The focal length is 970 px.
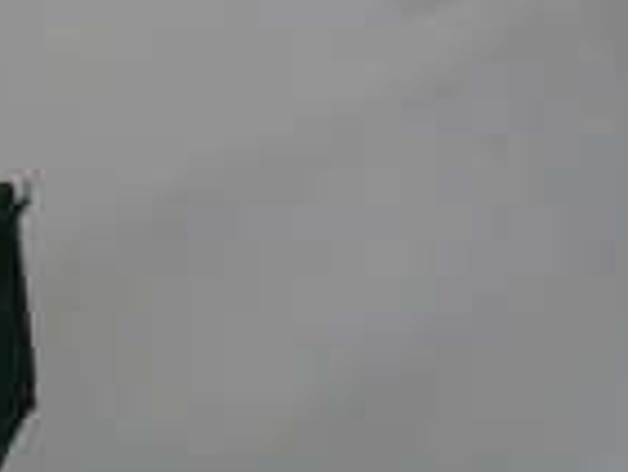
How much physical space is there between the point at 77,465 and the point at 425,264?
0.088 m

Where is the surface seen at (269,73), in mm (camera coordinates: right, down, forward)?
(-12, -45, 267)

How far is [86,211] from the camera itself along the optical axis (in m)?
0.231

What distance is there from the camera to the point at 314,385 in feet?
0.673

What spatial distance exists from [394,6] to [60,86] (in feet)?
0.335

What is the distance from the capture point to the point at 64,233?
8.93 inches

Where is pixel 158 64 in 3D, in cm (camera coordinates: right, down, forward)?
(-4.3, -4.8, 26.6)

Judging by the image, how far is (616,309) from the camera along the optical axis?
0.222 metres

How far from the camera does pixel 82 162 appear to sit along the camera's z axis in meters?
0.241

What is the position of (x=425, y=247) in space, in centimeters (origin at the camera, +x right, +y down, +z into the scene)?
(2.7, 0.2, 23.1)

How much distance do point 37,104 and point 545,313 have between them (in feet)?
0.456

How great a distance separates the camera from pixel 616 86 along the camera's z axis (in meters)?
0.273

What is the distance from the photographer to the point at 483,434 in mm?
200

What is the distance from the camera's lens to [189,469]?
19.2 cm

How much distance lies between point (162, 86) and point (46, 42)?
0.122ft

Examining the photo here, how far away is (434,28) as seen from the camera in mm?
284

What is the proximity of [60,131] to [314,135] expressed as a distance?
0.065 metres
